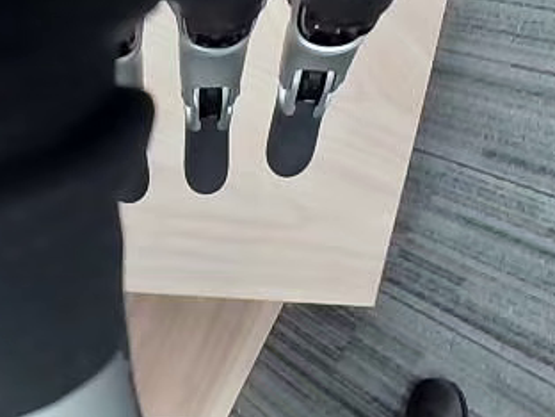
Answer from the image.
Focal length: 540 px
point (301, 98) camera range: 158 millimetres
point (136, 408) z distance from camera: 129 millimetres
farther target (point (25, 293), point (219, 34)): point (219, 34)
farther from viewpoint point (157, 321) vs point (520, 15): point (157, 321)
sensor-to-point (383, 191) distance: 695 millimetres
